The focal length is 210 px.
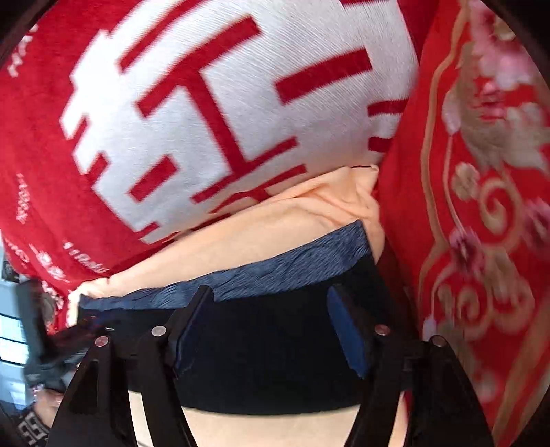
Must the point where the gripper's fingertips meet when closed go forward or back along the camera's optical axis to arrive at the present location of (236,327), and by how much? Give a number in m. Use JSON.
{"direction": "forward", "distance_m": 0.063}

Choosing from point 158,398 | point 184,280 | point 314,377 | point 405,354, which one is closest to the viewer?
point 158,398

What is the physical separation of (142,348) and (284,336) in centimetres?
13.4

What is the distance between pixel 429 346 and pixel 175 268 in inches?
11.56

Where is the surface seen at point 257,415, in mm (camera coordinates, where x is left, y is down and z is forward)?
(12, 171, 146)

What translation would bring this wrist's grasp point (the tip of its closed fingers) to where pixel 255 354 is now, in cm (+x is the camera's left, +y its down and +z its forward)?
(1.4, 7.4, 4.4)

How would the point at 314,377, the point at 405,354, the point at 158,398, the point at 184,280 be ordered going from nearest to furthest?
the point at 158,398, the point at 405,354, the point at 314,377, the point at 184,280

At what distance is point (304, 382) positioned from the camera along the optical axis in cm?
14.5

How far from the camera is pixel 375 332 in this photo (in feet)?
0.244

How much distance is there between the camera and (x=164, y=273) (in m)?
0.284

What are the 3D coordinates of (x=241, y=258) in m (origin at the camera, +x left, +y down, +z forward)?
(0.032, 0.026, 0.231)

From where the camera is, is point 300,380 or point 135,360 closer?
point 135,360

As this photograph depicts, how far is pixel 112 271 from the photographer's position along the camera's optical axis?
0.360 m

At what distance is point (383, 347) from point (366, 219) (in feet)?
0.430

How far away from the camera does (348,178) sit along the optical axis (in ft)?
0.621

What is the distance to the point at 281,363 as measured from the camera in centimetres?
16.1

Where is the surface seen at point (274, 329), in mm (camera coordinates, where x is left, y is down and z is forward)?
(-4, 85, 177)

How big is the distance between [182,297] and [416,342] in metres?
0.247

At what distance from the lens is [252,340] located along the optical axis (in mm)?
180

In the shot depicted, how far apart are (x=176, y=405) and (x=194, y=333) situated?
1.60 inches

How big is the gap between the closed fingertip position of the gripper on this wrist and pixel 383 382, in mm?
88

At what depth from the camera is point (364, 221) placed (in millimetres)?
176

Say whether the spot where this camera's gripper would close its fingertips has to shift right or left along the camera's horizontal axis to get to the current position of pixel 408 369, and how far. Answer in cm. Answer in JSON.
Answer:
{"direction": "right", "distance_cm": 5.2}

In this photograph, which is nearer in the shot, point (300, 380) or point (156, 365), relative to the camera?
point (156, 365)

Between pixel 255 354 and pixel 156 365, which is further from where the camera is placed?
pixel 255 354

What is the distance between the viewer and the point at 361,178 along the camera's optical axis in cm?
18.6

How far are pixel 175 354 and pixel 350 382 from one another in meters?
0.140
